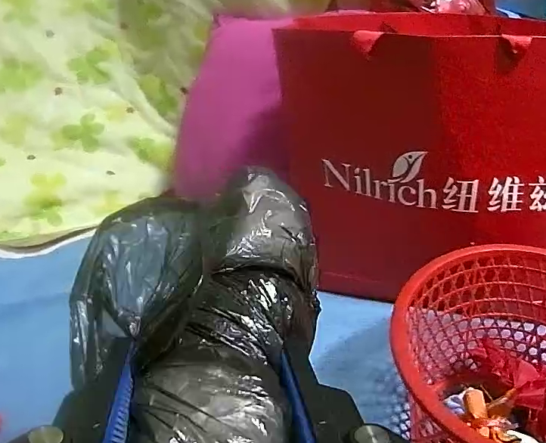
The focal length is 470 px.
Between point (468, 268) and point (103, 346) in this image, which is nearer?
point (103, 346)

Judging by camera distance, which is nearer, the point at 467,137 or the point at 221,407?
the point at 221,407

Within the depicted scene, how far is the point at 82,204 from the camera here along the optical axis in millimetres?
948

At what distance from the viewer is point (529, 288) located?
0.404m

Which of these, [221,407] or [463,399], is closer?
[221,407]

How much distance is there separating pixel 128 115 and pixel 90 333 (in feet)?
3.360

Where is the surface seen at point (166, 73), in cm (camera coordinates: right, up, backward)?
(-23.3, 33.6, -99.2)

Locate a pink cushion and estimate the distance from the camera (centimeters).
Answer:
(226, 121), 67.1 centimeters

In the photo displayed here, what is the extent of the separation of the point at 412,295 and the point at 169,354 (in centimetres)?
29.2

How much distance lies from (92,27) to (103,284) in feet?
3.530

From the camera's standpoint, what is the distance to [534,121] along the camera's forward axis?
369 millimetres

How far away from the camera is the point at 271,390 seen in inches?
3.88

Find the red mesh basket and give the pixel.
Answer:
[444,287]

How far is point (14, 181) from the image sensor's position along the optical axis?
90.8 cm

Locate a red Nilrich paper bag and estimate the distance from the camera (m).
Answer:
(444, 137), 0.398 m

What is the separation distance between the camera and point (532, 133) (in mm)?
375

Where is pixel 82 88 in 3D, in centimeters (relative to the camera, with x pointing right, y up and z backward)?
(-44.8, 32.6, -101.7)

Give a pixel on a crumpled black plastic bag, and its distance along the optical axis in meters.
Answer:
[203,377], 0.097 meters

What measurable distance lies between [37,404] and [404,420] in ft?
1.329

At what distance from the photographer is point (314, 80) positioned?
0.443 metres

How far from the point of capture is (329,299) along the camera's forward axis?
0.582m

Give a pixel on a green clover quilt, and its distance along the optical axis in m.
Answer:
[51,1], 0.932 m
